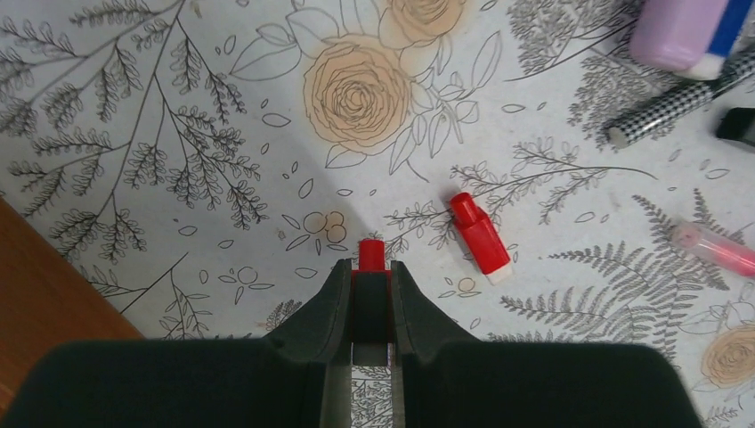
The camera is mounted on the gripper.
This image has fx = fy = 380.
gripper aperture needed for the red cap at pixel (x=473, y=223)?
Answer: 0.5 inches
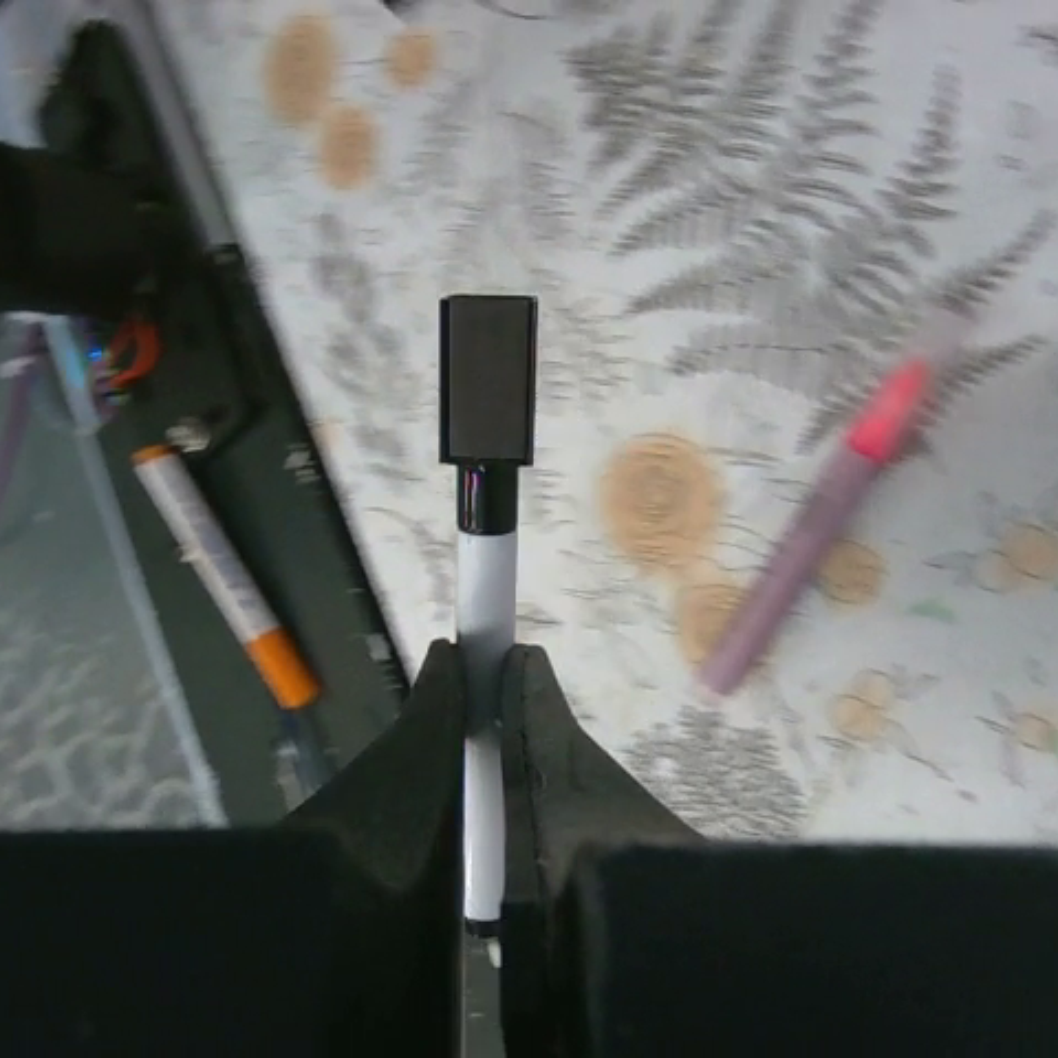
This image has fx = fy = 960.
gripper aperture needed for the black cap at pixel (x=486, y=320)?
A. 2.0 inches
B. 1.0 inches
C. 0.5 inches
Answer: C.
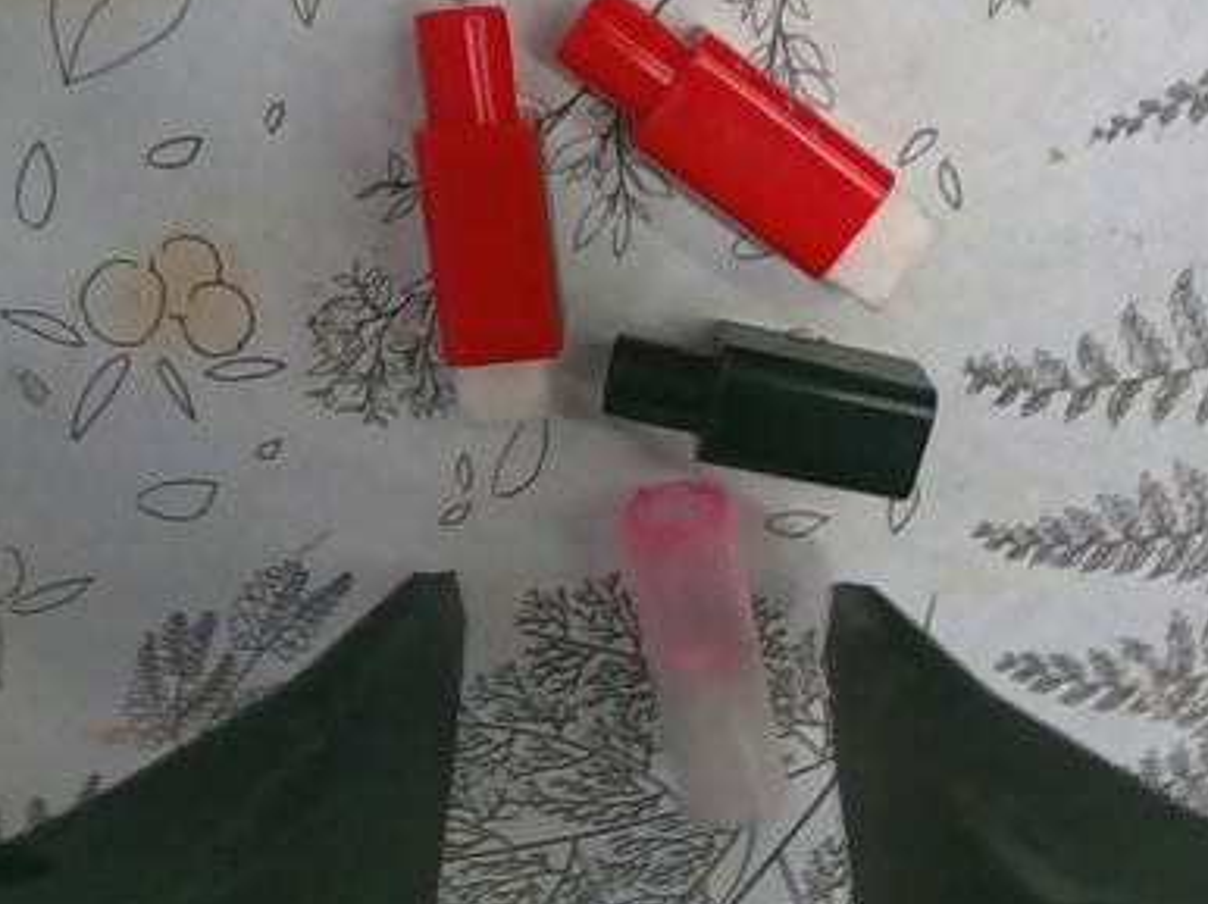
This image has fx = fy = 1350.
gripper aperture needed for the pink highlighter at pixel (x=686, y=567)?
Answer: 0.5 inches
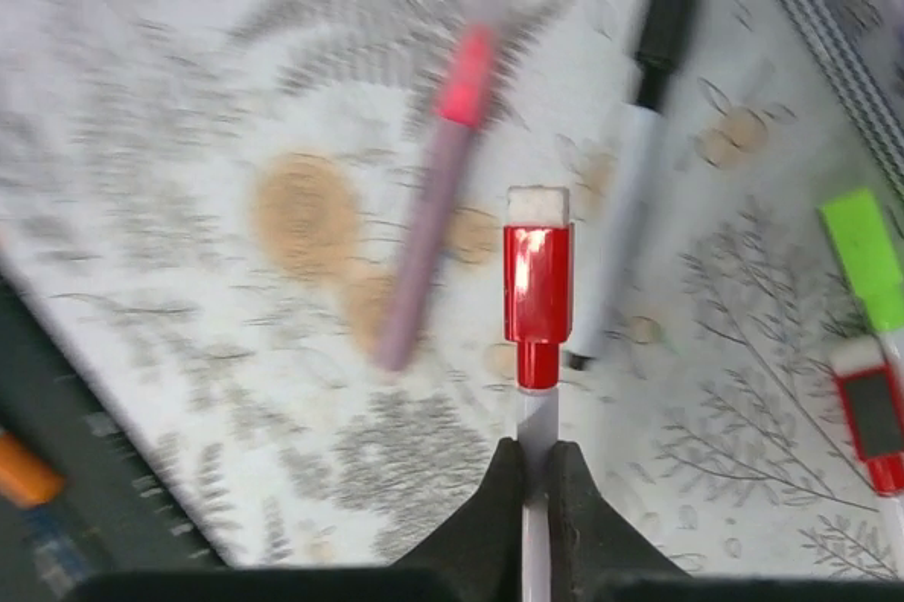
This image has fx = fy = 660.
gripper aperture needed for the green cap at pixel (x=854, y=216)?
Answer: 0.5 inches
